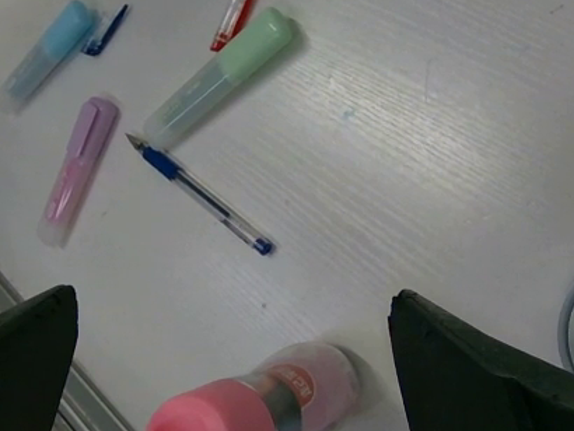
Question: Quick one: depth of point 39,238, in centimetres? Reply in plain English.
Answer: From where the picture was taken, point 39,238 is about 42.0 centimetres away.

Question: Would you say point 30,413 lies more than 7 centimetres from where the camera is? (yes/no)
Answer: yes

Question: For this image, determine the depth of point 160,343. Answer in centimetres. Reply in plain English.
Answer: The camera is separated from point 160,343 by 36.4 centimetres.

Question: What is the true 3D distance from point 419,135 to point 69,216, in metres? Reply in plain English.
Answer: The Euclidean distance from point 419,135 to point 69,216 measures 0.263 metres.

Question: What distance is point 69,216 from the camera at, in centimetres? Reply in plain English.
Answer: Point 69,216 appears at a camera distance of 40.3 centimetres.

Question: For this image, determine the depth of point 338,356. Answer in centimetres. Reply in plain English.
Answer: Seen from the camera, point 338,356 lies at a depth of 28.5 centimetres.

